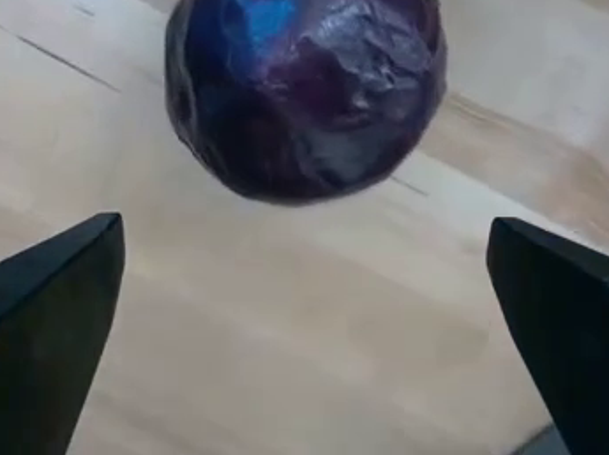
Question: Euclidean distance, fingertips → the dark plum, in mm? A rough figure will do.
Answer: 38 millimetres

